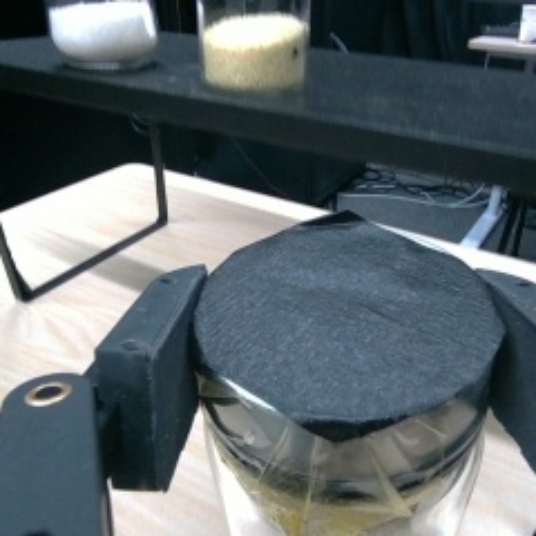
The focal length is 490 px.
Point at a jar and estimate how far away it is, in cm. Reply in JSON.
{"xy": [103, 30], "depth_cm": 27.8}
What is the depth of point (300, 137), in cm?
22.6
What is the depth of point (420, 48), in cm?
212.3
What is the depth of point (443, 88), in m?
0.282
